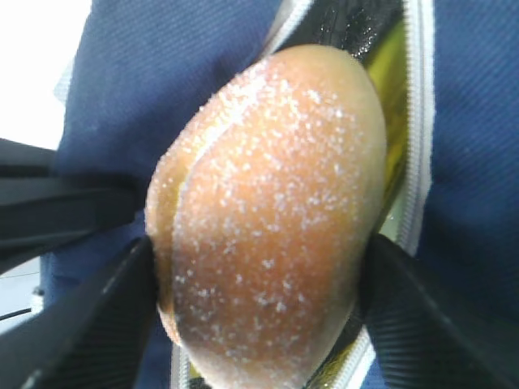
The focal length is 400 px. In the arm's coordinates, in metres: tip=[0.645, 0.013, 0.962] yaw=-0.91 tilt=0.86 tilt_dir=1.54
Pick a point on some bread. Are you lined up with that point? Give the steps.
Bread: pixel (268, 220)
Going straight down, the gripper lands at: (257, 263)
Offset right in the picture ≈ 0.022 m
Offset up in the picture ≈ 0.013 m
Picture right, in the arm's axes = (cos(yaw), sin(yaw)) = (cos(-0.91), sin(-0.91)) = (0.614, -0.790)
Picture up, in the arm's axes = (-sin(yaw), cos(yaw)) = (0.790, 0.614)
Move = offset right · picture right + offset up · picture up = 0.022 · (0.614, -0.790) + 0.013 · (0.790, 0.614) = (0.024, -0.009) m
Target = tip + move = (0.645, 0.013) + (0.024, -0.009) = (0.669, 0.004) m
Length of the move = √(0.024² + (-0.009)²) = 0.026 m
Lined up (within 0.02 m)? 0.026 ≥ 0.02, so no
